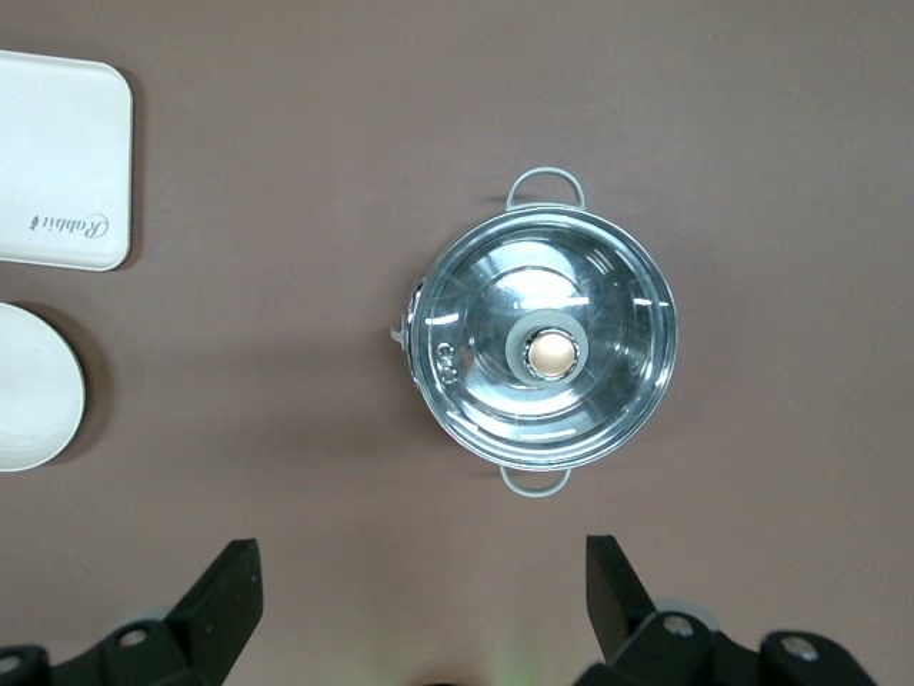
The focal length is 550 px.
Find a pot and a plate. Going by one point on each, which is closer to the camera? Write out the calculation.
Pot: at (537, 332), depth ≈ 45.7 cm
Plate: at (43, 389), depth ≈ 63.9 cm
Comparison: 45.7 < 63.9
Closer: pot
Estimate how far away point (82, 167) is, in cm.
60.3
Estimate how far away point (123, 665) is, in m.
0.096
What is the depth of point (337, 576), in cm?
67.4
